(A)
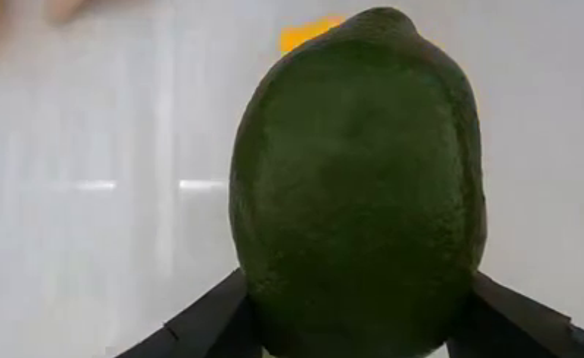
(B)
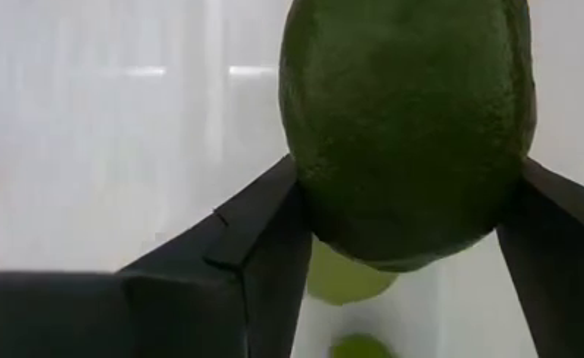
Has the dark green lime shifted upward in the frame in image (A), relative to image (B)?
no
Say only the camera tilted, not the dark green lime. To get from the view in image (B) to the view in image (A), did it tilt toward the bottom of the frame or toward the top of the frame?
toward the top of the frame
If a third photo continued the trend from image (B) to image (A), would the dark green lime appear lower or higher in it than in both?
lower
